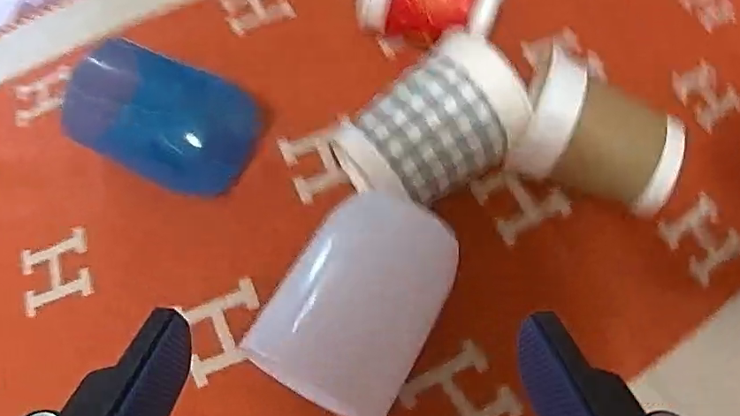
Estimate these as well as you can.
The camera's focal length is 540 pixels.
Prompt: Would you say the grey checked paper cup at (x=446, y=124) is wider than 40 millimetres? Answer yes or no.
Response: Yes

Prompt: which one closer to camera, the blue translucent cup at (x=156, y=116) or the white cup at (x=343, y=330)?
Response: The white cup

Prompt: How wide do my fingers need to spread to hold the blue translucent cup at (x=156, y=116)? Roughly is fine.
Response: 65 millimetres

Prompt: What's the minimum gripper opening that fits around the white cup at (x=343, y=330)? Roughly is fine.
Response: 65 millimetres

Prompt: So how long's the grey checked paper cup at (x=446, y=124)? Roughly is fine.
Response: 92 millimetres

